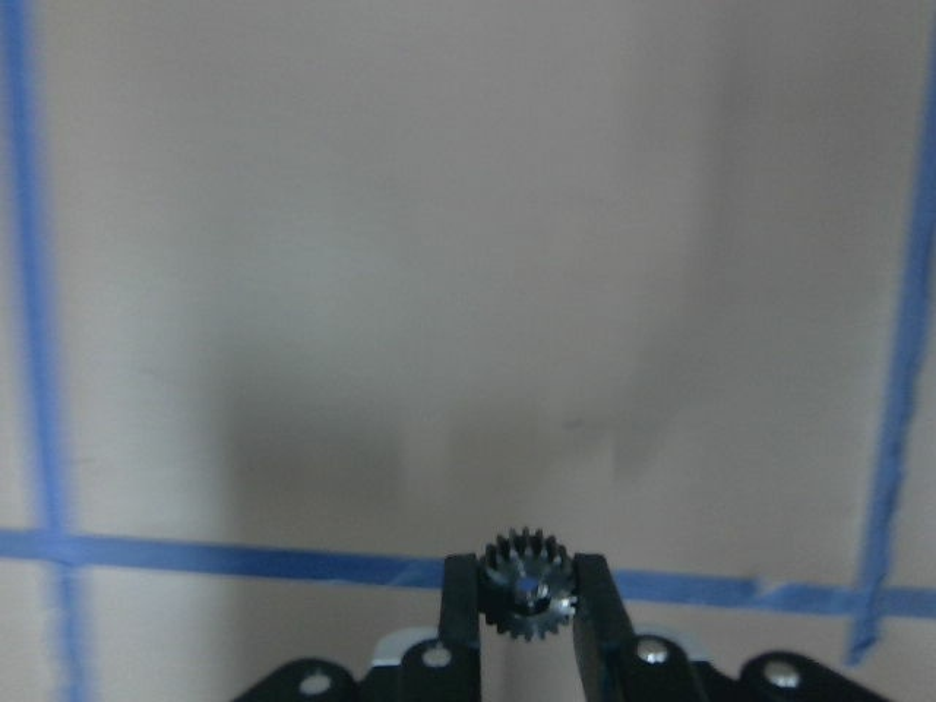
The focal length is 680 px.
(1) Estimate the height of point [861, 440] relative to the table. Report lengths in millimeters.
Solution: 0 mm
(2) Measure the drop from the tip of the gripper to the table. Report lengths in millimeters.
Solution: 43 mm
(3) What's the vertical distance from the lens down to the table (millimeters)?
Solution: 191 mm
